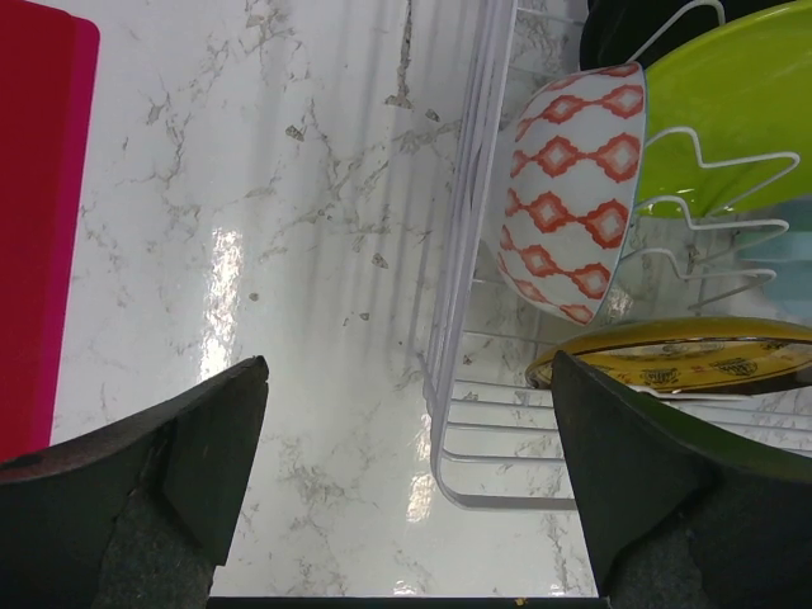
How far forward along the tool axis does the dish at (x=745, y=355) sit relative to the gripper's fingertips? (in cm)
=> 5.0
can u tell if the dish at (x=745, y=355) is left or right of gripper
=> right
